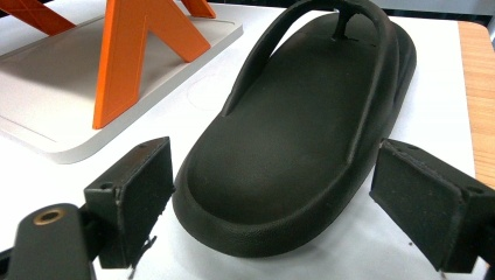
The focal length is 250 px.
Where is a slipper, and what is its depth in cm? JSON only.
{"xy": [277, 165], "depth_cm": 13.2}
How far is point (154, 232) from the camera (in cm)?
13.2
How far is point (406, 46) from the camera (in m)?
0.211
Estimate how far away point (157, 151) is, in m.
0.084
